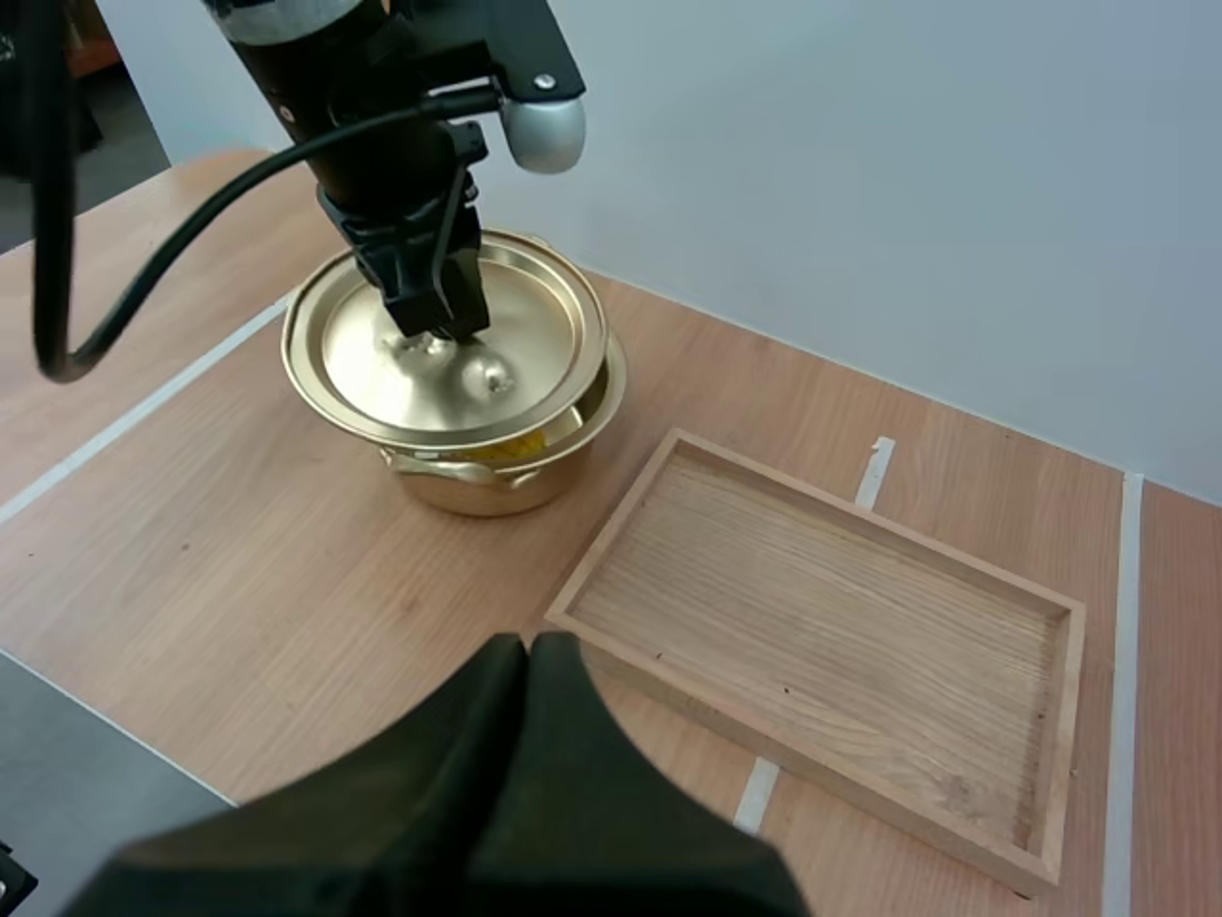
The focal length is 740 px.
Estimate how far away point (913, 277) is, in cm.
49.2
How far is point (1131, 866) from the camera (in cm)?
34.8
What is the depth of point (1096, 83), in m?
0.376
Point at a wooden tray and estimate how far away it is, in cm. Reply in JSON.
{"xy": [875, 660], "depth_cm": 39.9}
